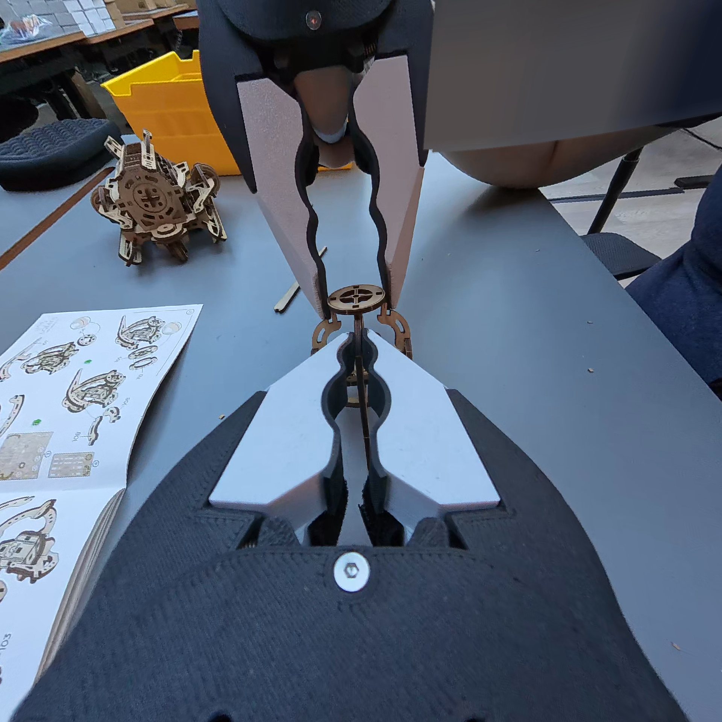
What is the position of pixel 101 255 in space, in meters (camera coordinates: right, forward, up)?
(-0.271, 0.316, 0.110)

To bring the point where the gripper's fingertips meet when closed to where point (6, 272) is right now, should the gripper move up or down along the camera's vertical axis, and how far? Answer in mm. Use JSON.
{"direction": "up", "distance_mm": 74}

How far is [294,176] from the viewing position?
0.435ft

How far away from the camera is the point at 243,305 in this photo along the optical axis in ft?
0.849

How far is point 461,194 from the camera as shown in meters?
0.357

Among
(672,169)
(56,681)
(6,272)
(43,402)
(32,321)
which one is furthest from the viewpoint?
(672,169)

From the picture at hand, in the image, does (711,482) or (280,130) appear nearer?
(280,130)

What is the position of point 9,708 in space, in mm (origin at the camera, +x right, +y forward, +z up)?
(-135, 117, -134)

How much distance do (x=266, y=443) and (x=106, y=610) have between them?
0.039 m

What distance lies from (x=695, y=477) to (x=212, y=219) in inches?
16.41

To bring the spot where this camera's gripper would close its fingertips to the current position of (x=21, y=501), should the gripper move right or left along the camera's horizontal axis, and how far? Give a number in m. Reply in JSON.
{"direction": "left", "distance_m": 0.180}

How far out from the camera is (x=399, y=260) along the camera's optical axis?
147 millimetres

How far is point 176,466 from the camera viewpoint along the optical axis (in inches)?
2.84

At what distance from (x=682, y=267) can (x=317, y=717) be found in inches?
15.46

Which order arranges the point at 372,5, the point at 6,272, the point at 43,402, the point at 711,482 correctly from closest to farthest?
the point at 372,5
the point at 711,482
the point at 43,402
the point at 6,272

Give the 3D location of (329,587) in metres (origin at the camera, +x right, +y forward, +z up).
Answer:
(-0.005, 0.049, -0.036)

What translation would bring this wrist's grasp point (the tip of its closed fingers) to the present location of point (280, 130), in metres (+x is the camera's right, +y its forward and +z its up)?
(-0.033, -0.025, 0.083)

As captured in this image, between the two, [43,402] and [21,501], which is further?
[43,402]

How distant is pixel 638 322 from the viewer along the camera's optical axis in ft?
0.737

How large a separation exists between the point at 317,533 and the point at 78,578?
0.112m

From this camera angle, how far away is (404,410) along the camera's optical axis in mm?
88

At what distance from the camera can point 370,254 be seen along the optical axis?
11.59 inches

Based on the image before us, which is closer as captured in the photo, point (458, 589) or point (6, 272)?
point (458, 589)

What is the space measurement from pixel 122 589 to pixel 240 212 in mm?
389

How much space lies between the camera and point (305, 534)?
0.483 feet

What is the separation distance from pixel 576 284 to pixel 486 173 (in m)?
0.158

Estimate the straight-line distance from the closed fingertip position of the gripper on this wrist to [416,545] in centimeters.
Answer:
10.8
